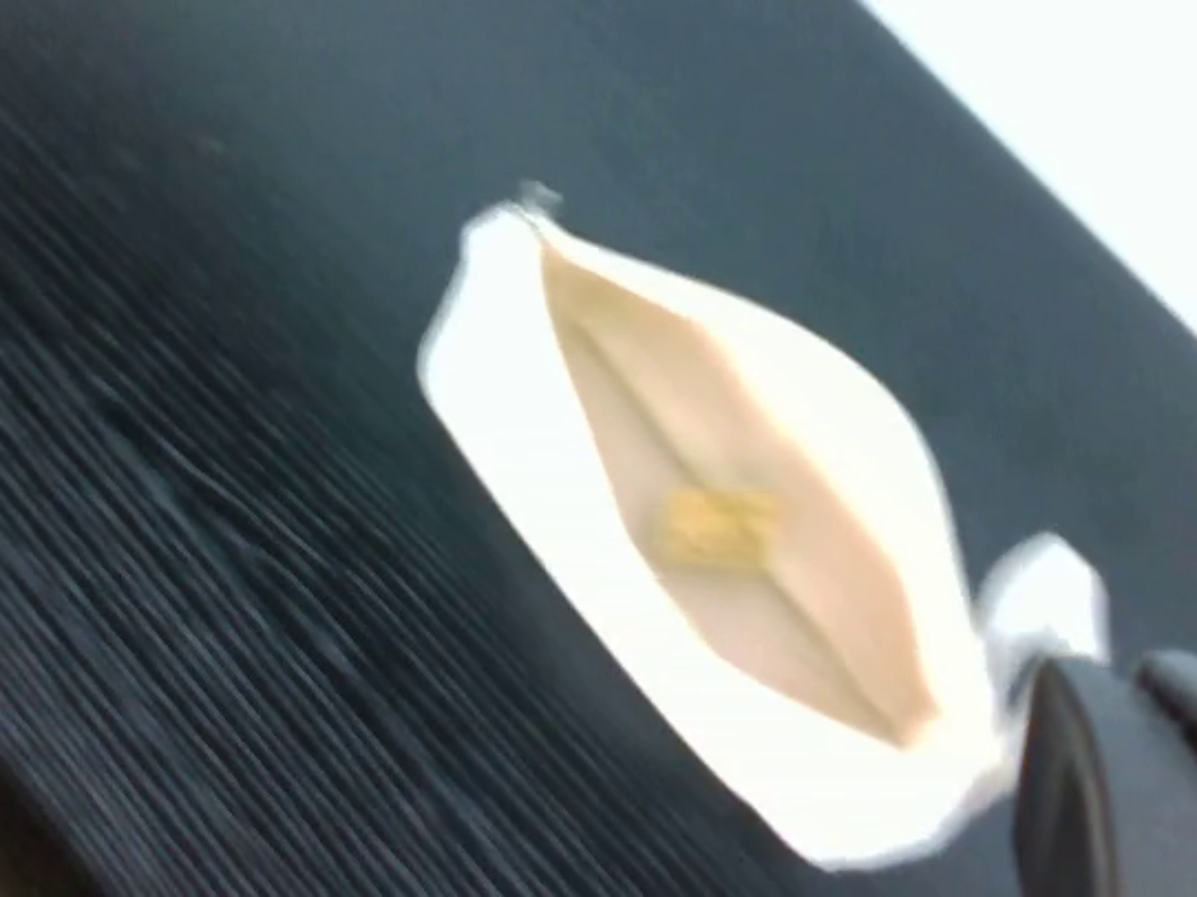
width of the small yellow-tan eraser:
2.5 cm
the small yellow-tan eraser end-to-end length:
3.5 cm
